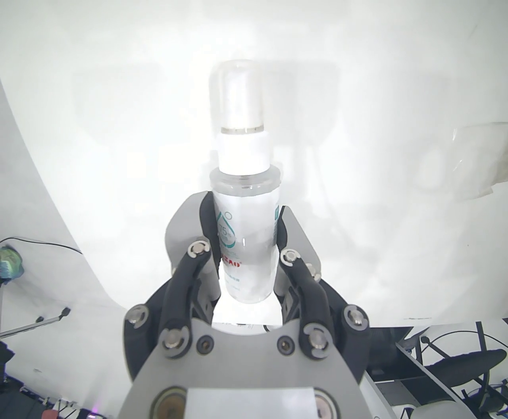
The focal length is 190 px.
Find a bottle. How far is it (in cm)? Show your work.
Position in the image: (246, 183)
Edge pixels: (211, 186), (280, 176)
Span in pixels = sqrt((280 - 211)^2 + (186 - 176)^2) = 70 px
Physical span: about 3.7 cm
Depth = focal length * physical span / span in pixels = 190 * 3.7 / 70 = 10.0 cm
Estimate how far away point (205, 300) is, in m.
0.089
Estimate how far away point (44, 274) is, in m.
1.162
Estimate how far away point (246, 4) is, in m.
0.080
